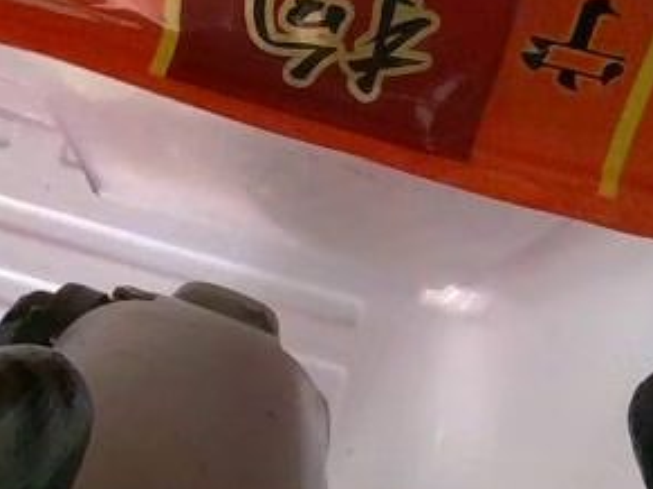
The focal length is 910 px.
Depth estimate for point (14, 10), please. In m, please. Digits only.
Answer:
0.142
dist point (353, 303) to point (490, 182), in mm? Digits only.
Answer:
283
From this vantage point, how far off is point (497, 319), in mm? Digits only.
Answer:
402
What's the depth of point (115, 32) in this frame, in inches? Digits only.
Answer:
5.5
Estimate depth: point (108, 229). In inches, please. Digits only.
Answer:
16.5
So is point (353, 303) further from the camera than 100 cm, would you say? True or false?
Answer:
False.
